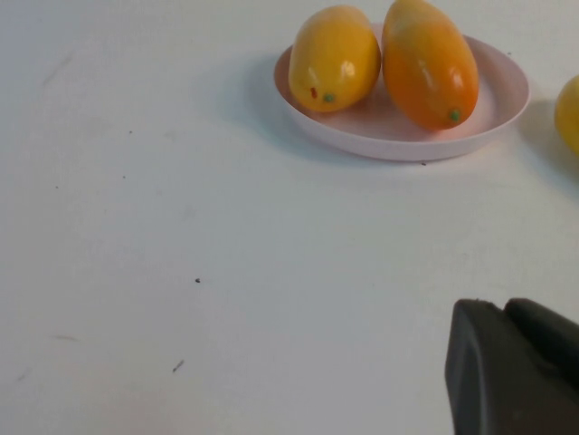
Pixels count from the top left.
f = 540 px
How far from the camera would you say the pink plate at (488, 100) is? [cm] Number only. 40.8
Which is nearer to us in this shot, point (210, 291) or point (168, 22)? point (210, 291)
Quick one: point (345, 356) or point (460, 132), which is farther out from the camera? point (460, 132)
